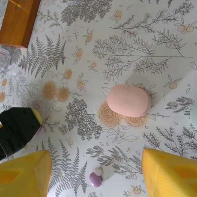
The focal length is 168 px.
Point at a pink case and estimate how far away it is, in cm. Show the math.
Position in the image: (127, 101)
Edge pixels: (125, 116), (132, 85)
Size in the image = √((132 - 125)² + (116 - 85)²) = 32 px
True size ≈ 4.1 cm
Depth = focal length · true size / size in the image = 168 · 4.1 / 32 = 21.5 cm
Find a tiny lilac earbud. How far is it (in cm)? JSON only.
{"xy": [95, 178], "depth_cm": 24.5}
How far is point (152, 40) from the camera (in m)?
0.24
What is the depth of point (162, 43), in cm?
23.3
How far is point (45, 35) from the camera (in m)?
0.38
